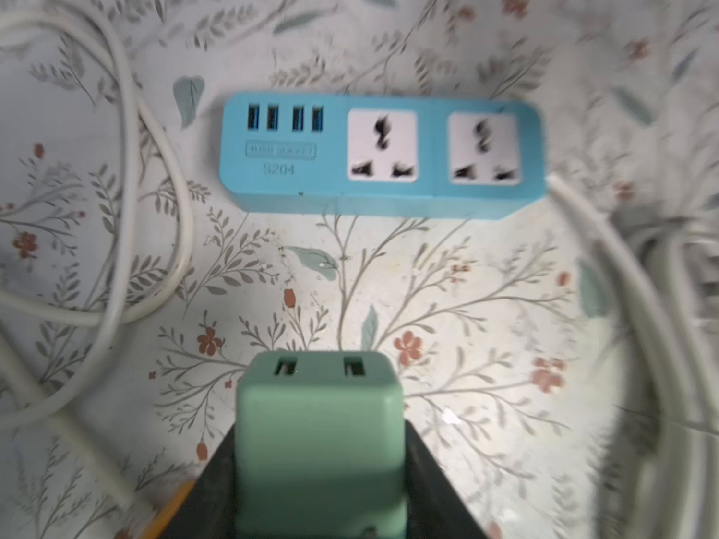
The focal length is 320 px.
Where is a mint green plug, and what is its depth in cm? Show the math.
Position in the image: (320, 426)
Endpoints: (234, 447), (404, 447)
Span in pixels = 404 - 234 = 170 px
Real span: about 3.7 cm
Depth = focal length * real span / span in pixels = 320 * 3.7 / 170 = 7.0 cm
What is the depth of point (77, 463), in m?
0.16
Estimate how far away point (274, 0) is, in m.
0.20
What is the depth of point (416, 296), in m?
0.18
